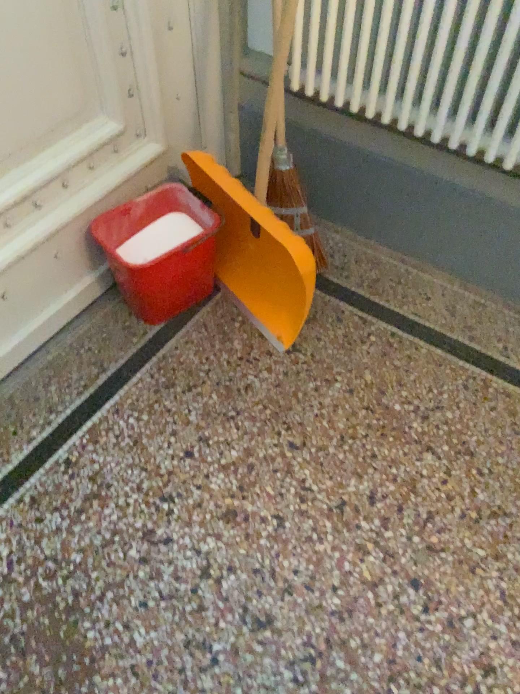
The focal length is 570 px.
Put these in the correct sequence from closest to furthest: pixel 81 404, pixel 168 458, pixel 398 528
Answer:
pixel 398 528 → pixel 168 458 → pixel 81 404

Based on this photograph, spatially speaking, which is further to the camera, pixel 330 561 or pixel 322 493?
pixel 322 493

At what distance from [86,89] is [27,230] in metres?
0.36

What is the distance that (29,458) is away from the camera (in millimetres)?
1382

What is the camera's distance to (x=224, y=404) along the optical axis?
147cm

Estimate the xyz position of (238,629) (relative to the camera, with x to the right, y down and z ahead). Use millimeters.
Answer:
(-41, 577, 1146)

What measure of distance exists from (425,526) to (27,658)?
2.83 ft

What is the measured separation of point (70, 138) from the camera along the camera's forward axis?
1364mm

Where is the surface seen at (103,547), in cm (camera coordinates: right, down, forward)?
(-34, 45, 125)

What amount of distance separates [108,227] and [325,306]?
644 millimetres

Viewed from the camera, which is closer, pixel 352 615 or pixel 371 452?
pixel 352 615

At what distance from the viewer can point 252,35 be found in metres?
1.67

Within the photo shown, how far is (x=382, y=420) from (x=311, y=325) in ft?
1.15

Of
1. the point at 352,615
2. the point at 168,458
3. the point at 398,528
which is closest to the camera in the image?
the point at 352,615

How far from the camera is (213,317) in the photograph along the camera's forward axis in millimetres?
1650

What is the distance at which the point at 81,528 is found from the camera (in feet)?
4.19

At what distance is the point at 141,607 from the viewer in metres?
1.18

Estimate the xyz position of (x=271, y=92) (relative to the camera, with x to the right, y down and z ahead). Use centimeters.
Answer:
(3, -56, 131)

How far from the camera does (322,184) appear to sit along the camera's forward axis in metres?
1.80

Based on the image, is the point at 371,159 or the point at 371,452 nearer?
the point at 371,452

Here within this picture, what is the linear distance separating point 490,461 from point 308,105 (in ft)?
3.52

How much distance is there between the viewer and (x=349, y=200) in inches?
70.2

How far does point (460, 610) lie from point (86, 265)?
4.09ft
